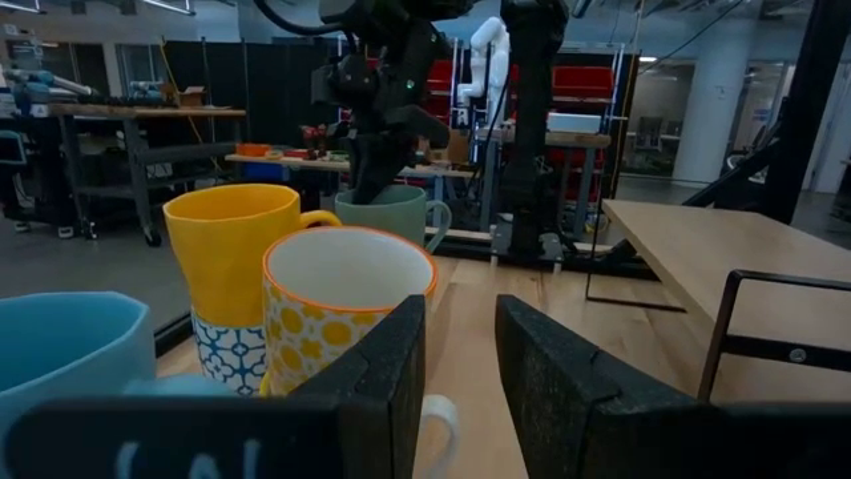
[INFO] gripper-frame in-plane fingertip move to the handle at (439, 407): Left 0.4 centimetres, down 11.4 centimetres
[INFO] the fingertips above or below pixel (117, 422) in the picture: Above
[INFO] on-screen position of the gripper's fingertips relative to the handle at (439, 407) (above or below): Above
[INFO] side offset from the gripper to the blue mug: Left 14.3 centimetres
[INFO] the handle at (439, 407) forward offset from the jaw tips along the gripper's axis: 10.0 centimetres
